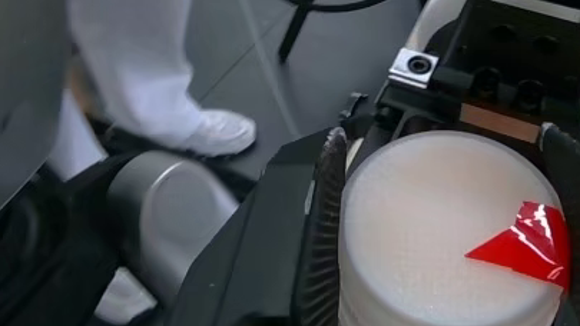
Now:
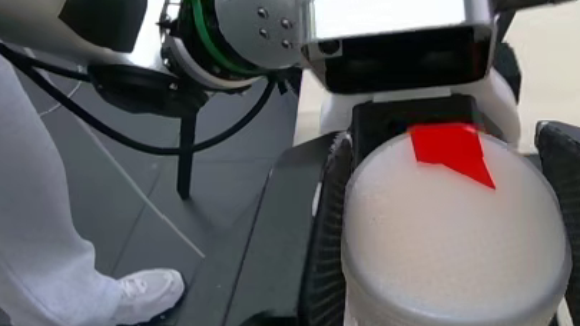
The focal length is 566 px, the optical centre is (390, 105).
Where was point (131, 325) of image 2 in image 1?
[198, 154]
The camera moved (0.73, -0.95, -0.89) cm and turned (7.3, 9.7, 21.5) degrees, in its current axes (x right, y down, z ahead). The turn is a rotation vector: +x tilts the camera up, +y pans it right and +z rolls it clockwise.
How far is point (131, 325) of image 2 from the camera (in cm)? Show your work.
Match in image 1: (198, 154)
Lens distortion: small
Without the rotation = (198, 154) rotated by (-7.3, -9.7, -21.5) degrees = (128, 326)
Shift in x = 128 − 131 = -3 px, too small to triangulate
Depth ≈ 104.1 cm
